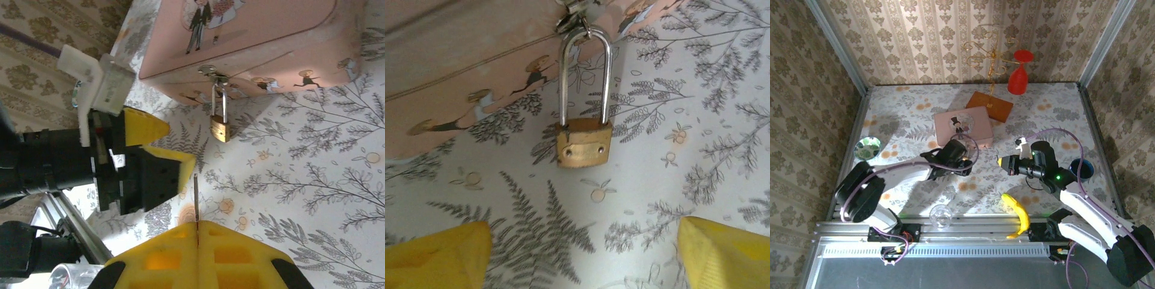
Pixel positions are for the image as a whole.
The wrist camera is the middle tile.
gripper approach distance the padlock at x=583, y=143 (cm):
4
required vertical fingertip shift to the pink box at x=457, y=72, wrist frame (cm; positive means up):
+6
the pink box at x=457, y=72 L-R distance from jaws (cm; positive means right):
-4
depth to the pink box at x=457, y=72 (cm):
8
